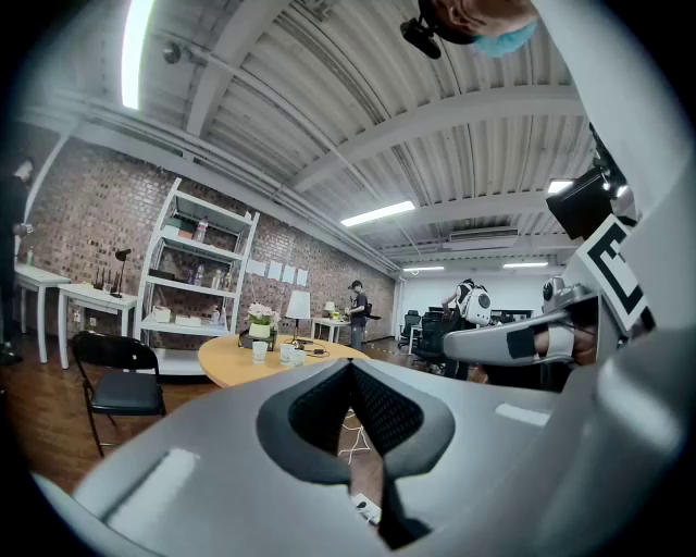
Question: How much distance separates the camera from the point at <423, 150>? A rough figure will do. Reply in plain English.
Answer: I'd estimate 1.6 m.

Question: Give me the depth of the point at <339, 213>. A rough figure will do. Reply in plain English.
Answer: Looks like 3.3 m.

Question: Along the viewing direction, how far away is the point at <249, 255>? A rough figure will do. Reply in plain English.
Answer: The depth is 2.2 m.

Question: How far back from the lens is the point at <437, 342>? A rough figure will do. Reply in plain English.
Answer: Estimated at 2.4 m.

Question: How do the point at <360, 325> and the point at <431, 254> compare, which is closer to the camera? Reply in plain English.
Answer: The point at <360, 325>, I think.

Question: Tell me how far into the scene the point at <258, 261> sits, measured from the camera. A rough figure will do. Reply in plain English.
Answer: I'd say 2.3 m.

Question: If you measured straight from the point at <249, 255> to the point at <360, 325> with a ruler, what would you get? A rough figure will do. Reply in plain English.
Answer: 2.3 m or so.

